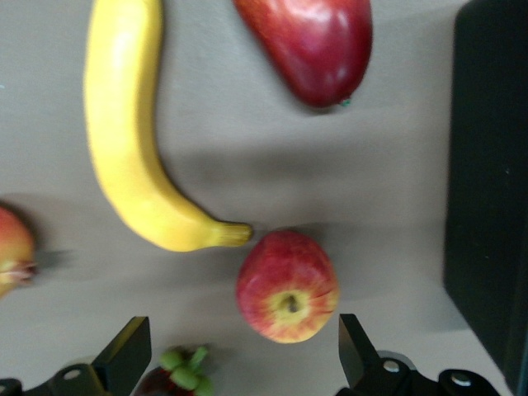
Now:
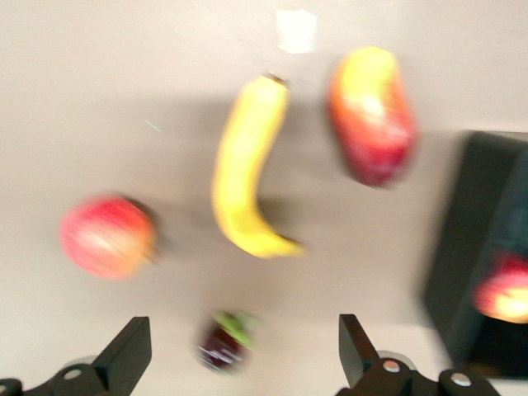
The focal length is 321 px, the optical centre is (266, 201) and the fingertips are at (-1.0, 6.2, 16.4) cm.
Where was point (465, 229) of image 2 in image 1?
[485, 149]
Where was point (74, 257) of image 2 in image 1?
out of view
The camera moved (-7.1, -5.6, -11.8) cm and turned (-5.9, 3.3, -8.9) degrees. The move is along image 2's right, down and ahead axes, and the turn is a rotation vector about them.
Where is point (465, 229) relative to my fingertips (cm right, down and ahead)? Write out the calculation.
In image 1: (485, 149)
Lens distortion: small
With the camera's turn undone = (485, 149) rotated by (5.9, -3.3, 8.9) degrees = (470, 150)
Parallax in y = 150 - 229 = -79 px
Pixels from centre = 150 - 201 = -51 px
Depth = (focal length * move down - pixels from centre * move ahead) / parallax = (321 * (-5.6) - (-51) * (-11.8)) / (-79) = (-1797.6 - 601.8) / (-79) = -2399.4 / (-79) = 30.4 cm
Right of the camera ≈ 19.1 cm
Down from the camera ≈ 2.7 cm
Offset = (right, down, depth) - fingertips = (19.1, 2.7, 30.4) - (-1.0, 6.2, 16.4) = (20.1, -3.5, 14.0) cm
If I closed now, would that point be between the fingertips? no
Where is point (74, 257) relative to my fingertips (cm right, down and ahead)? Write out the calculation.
In image 1: out of view, so can't triangulate
Estimated depth ≈ 29.6 cm
Right of the camera ≈ -17.9 cm
Down from the camera ≈ 5.2 cm
Offset = (right, down, depth) - fingertips = (-17.9, 5.2, 29.6) - (-1.0, 6.2, 16.4) = (-16.9, -1.0, 13.2) cm
If I closed now, would that point be between the fingertips? no
